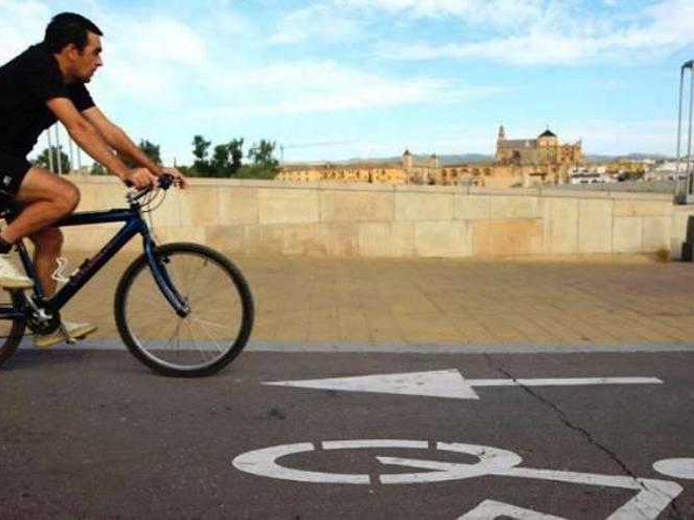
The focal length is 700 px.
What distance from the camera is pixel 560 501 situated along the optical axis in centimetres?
267

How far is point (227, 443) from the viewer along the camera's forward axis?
10.6ft

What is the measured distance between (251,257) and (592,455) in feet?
25.6

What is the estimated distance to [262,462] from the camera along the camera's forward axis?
301cm

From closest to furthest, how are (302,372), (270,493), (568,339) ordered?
(270,493), (302,372), (568,339)

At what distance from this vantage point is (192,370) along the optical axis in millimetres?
4228

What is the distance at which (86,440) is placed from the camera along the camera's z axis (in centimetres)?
325

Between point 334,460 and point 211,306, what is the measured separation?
60.9 inches

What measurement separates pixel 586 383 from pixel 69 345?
344cm

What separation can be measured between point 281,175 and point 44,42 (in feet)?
94.2

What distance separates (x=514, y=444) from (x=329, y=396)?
1.13m

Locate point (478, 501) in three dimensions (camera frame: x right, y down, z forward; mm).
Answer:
(501, 918, 2661)

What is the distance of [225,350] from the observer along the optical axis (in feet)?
14.0

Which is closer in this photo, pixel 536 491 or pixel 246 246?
pixel 536 491

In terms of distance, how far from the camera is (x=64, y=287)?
421 cm

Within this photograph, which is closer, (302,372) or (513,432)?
(513,432)

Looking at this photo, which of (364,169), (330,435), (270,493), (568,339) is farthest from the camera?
(364,169)

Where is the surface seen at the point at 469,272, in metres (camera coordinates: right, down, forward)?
(1.68, 0.17, 9.60)

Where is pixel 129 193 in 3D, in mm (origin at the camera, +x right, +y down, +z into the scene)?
(-1275, -389, 4156)

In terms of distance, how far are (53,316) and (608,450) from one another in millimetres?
3168

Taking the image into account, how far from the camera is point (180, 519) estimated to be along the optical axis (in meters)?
2.53

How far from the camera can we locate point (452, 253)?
11268 millimetres

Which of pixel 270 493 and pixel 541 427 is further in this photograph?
pixel 541 427
